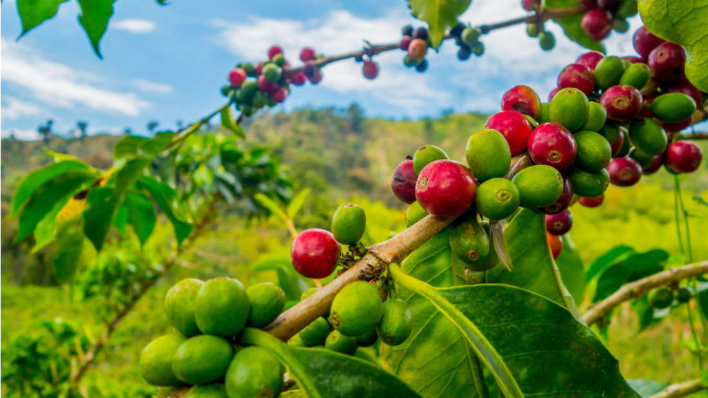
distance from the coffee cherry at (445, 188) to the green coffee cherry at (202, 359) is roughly 0.071 metres
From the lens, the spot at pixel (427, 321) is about 0.192 metres away.
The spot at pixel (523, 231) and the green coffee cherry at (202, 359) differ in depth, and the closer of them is the green coffee cherry at (202, 359).
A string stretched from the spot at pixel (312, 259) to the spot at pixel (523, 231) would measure 0.090 metres.
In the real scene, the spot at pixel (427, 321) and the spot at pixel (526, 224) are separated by 0.053 metres, point to point.
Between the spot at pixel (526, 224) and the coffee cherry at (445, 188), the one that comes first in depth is the coffee cherry at (445, 188).
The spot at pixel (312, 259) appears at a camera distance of 0.158 metres.
